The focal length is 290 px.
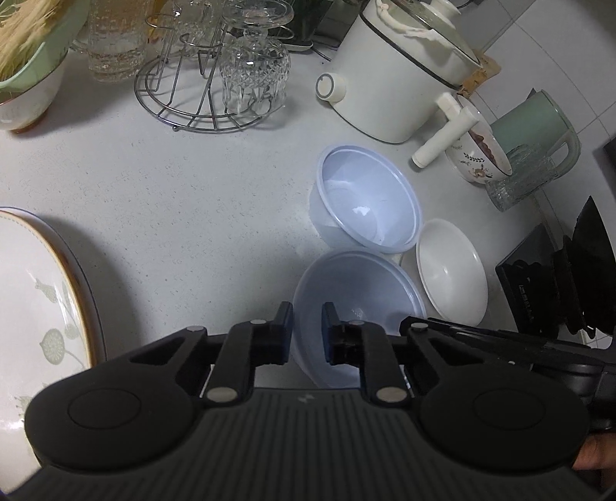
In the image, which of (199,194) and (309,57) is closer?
(199,194)

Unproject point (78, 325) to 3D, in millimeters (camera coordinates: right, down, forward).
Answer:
(-124, 44, 114)

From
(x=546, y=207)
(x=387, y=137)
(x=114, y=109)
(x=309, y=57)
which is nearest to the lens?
(x=114, y=109)

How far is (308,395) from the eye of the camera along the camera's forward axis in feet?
0.199

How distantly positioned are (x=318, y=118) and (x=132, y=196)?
0.246 m

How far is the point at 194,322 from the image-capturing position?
18.9 cm

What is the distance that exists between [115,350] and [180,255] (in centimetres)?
8.8

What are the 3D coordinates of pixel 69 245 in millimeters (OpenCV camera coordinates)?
(-182, 2, 164)

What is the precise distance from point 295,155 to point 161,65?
0.682ft

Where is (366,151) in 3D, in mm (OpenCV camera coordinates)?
(60, -95, 284)

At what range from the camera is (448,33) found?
238mm

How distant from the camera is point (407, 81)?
286 mm

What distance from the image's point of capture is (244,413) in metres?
0.054

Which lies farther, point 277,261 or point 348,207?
point 348,207

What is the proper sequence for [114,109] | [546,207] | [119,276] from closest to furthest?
[119,276]
[114,109]
[546,207]

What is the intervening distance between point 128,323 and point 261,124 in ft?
0.785

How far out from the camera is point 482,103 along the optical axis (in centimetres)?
75.9

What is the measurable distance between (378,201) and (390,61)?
0.166 metres

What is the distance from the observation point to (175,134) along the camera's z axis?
0.808ft

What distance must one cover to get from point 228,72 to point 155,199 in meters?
0.128

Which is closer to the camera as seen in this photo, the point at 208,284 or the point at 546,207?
the point at 208,284

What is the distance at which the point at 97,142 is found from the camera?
206 millimetres

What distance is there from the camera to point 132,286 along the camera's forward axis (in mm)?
178
